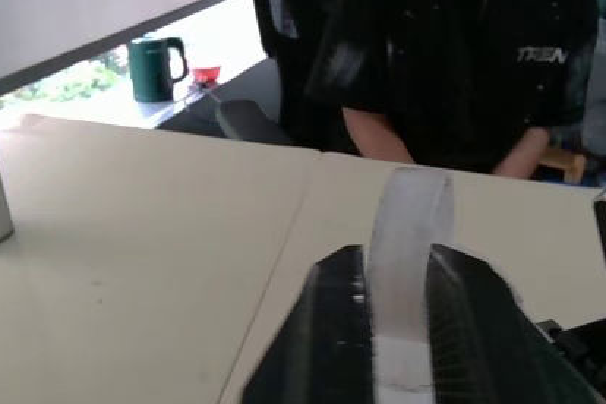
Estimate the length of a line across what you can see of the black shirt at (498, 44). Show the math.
Real size ≈ 40.6 cm
Edges: (333, 15), (590, 61)
Apparent size = √((590 − 333)² + (61 − 15)²) = 261 px
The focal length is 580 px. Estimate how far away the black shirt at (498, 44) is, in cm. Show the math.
Depth = focal length × real size ÷ apparent size = 580 × 40.6 ÷ 261 = 90.2 cm
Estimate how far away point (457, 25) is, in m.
0.86
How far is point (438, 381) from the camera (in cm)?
7.8
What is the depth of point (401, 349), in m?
0.10
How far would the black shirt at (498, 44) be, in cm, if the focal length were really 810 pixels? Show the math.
Depth = focal length × real size ÷ apparent size = 810 × 40.6 ÷ 261 = 126.0 cm
